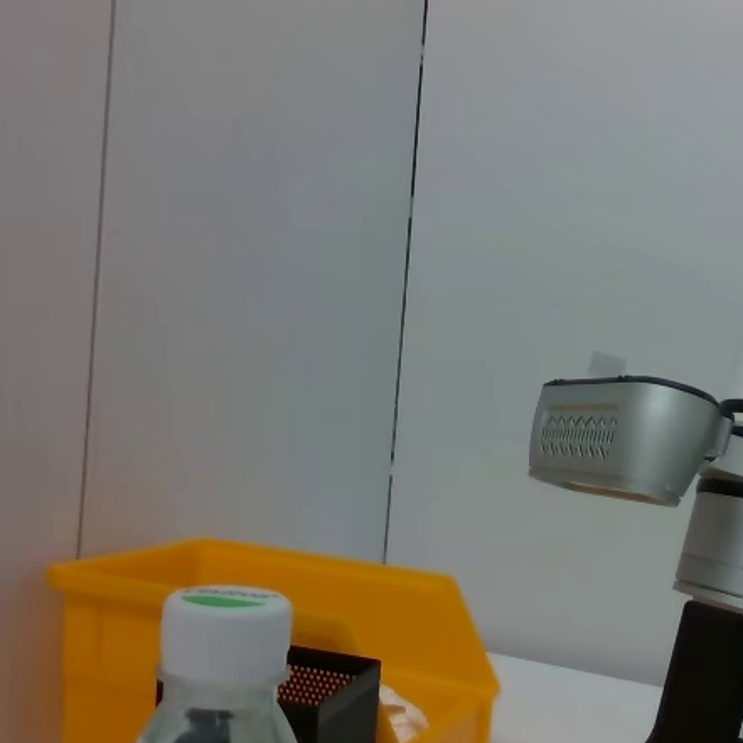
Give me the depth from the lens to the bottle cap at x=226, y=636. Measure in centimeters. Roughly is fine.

24 centimeters

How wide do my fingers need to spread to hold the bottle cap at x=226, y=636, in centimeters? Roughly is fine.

3 centimeters

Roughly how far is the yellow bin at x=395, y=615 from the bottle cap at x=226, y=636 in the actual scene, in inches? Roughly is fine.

15 inches

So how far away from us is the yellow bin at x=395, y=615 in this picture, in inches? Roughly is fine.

24 inches

